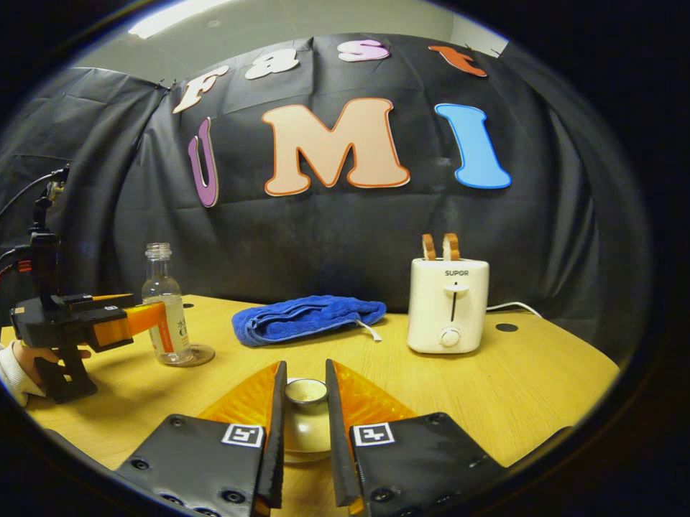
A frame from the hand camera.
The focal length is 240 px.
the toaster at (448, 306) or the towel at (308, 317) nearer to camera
the toaster
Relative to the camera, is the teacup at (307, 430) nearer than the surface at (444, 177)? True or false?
true
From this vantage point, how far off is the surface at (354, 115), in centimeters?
53.7 centimeters
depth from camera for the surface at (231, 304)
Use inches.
25.0 inches
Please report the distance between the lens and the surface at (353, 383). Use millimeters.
112 millimeters
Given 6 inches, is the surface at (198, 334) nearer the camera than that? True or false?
false
